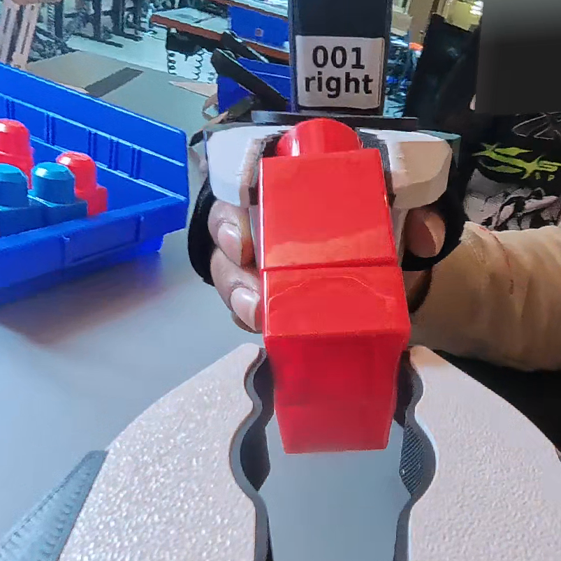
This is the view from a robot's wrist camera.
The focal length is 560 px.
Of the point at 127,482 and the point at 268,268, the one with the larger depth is the point at 268,268.
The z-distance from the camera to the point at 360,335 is twelve centimetres.
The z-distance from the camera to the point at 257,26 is three hundred one centimetres.
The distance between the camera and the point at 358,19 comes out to twenty-seven centimetres.
